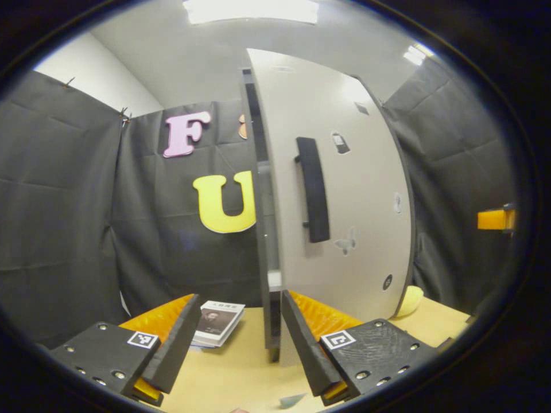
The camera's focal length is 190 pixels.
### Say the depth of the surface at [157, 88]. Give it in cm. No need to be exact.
159

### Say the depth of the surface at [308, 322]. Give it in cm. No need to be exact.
10

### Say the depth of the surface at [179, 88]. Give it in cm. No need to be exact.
175

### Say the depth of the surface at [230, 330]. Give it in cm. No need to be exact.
46

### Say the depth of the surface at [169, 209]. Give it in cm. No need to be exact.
82

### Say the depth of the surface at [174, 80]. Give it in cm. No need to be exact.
157

